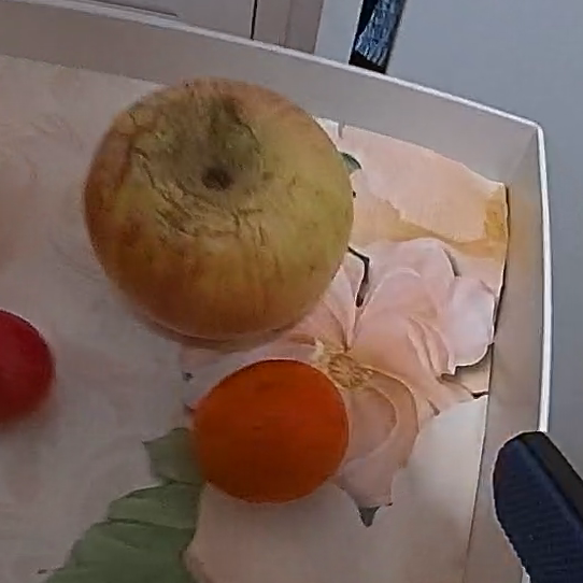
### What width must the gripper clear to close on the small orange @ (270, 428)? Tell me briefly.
To grasp the small orange @ (270, 428), the gripper must open about 3.8 cm.

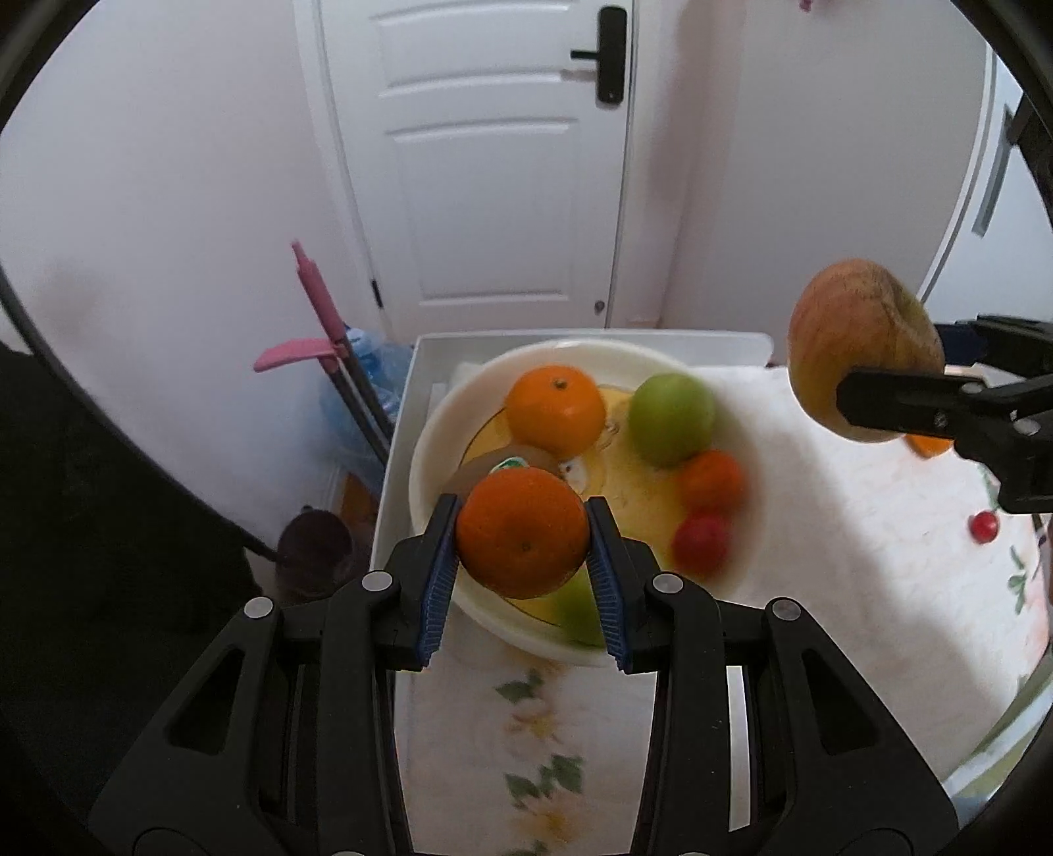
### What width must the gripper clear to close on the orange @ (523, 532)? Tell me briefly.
To grasp the orange @ (523, 532), the gripper must open about 3.4 cm.

